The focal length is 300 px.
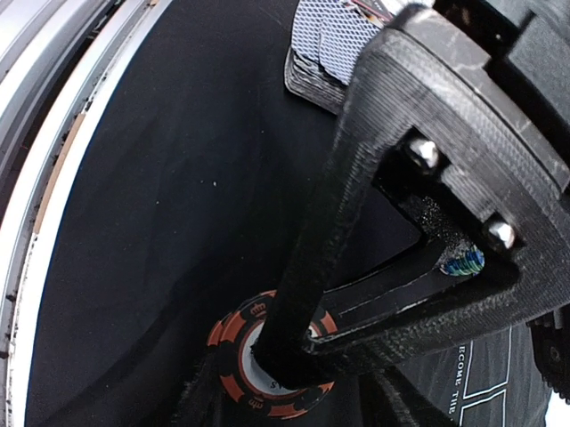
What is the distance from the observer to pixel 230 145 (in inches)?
4.79

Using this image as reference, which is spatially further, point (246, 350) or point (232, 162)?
point (232, 162)

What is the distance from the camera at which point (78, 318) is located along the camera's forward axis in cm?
7.8

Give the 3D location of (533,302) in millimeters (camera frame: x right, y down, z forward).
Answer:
(49, 18, 44)

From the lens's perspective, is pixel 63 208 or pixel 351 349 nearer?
pixel 351 349

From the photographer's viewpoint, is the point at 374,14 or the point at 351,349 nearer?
the point at 351,349

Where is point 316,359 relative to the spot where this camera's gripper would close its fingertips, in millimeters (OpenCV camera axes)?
(6, -17, -26)

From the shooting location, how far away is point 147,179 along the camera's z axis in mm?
102

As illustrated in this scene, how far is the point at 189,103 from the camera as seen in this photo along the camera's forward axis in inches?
4.59

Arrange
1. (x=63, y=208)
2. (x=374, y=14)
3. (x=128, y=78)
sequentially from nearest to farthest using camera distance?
(x=63, y=208) → (x=128, y=78) → (x=374, y=14)

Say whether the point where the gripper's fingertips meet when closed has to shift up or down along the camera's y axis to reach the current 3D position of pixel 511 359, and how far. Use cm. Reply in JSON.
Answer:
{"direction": "down", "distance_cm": 9.4}

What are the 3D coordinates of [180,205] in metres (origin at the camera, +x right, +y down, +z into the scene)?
(-0.039, -0.002, 0.106)

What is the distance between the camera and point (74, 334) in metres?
0.076

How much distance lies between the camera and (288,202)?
12.9cm

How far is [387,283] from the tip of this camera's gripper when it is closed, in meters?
0.048

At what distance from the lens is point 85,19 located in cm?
10.3

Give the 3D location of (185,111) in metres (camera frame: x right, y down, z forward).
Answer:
(-0.041, -0.041, 0.115)

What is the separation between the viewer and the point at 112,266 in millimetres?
89

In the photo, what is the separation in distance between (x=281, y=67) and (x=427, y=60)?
120 millimetres

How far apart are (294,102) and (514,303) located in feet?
0.424

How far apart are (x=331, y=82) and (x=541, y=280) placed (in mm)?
119

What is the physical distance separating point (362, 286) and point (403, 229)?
67 millimetres

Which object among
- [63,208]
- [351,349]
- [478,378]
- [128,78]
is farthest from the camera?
[478,378]

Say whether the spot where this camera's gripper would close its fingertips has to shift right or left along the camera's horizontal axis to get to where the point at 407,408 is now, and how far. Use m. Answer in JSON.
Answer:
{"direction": "right", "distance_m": 0.027}

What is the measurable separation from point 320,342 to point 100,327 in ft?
0.231

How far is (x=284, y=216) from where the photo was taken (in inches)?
5.00

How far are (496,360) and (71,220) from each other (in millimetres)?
310
